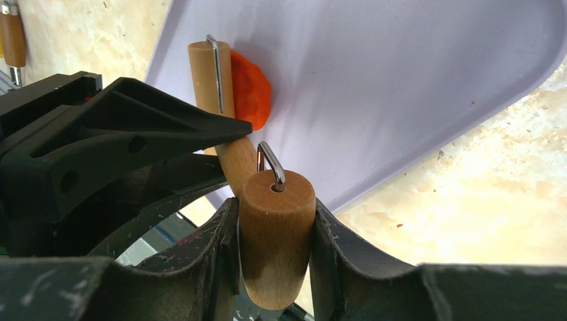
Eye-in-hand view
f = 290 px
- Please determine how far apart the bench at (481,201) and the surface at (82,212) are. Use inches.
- roughly 9.1 in
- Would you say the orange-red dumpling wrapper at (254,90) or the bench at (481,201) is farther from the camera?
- The orange-red dumpling wrapper sits farther back.
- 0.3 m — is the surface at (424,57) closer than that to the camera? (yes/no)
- yes
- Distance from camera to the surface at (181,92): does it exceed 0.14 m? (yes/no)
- yes
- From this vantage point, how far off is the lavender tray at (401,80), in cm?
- The camera is 18.3 cm from the lavender tray at (401,80).
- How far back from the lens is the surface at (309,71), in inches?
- Maybe 8.4 in.
